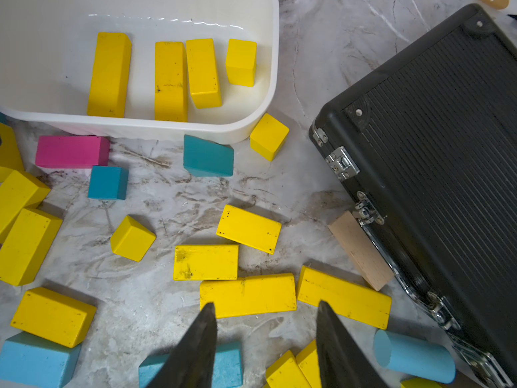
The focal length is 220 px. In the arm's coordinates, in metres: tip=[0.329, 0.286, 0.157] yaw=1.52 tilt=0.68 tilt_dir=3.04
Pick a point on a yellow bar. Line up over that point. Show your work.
Yellow bar: at (247, 295)
Spot straight below the gripper: (262, 271)
Gap right in the image ~ -0.014 m
Gap up in the image ~ -0.019 m
Image right, in the arm's axes = (cos(yaw), sin(yaw)) = (cos(1.52), sin(1.52)) = (0.051, 0.999)
Image up, in the arm's axes = (-sin(yaw), cos(yaw)) = (-0.999, 0.051)
Move = gap right * image right + gap up * image up = -0.014 * (0.051, 0.999) + (-0.019) * (-0.999, 0.051) = (0.018, -0.015) m
New position = tip + move = (0.329, 0.286) + (0.018, -0.015) = (0.347, 0.271) m
Length of the move = sqrt(0.018**2 + (-0.015)**2) = 0.023 m
Lined up before moving (within 0.02 m)? 0.023 >= 0.02, so no
